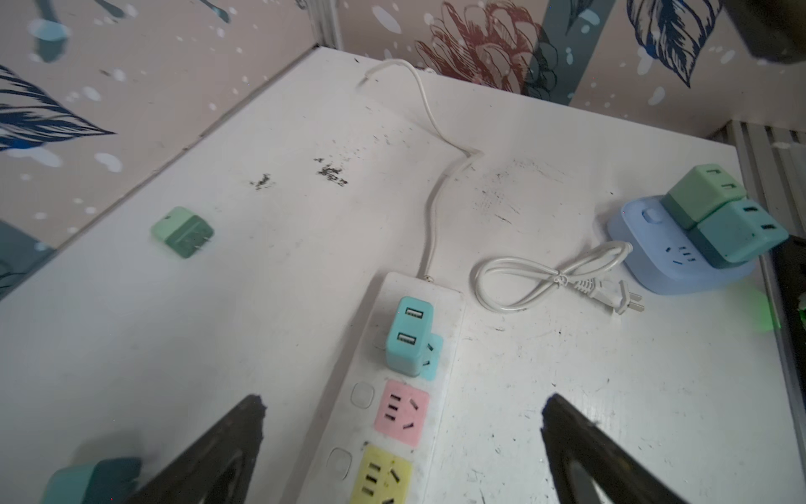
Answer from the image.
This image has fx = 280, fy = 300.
(1) A sideways reach starts at the teal plug @ (409, 336) and ends at the blue socket hub @ (680, 261). Which image direction is that, right or left?
Solution: Right
(2) If this photo were rotated 90 degrees counterclockwise, would the white power strip @ (449, 305) end up below or above the blue socket hub @ (680, 261)?
Solution: Below
